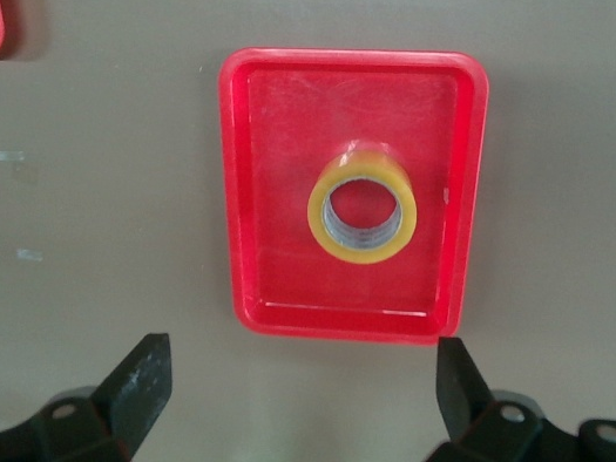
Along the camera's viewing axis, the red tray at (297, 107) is 482 mm out.
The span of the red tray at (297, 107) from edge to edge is 262 mm.
